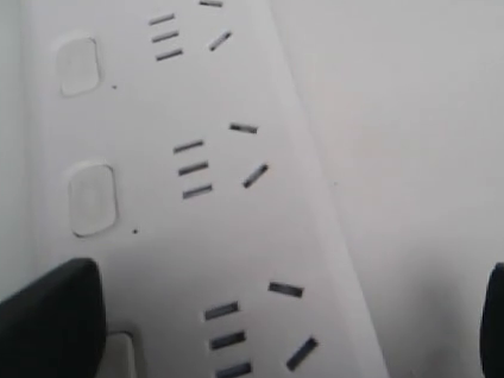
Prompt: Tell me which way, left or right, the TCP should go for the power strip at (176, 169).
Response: left

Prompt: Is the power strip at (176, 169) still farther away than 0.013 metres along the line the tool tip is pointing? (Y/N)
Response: Y

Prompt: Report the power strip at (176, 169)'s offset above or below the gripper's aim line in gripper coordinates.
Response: up 0.026 metres

